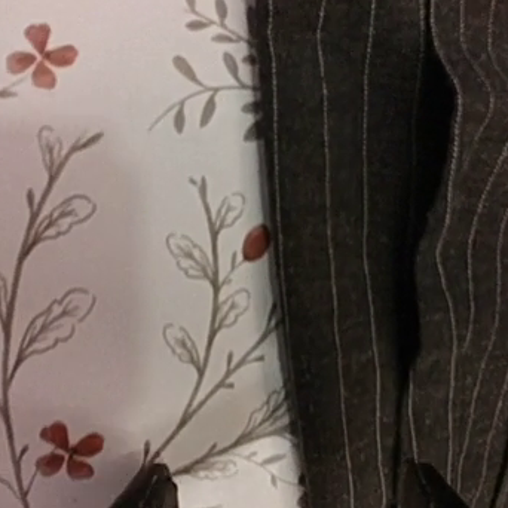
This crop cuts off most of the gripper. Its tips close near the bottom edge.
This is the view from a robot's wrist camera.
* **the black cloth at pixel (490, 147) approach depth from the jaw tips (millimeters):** 48
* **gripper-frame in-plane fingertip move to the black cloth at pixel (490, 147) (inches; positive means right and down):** 1.9, -2.2
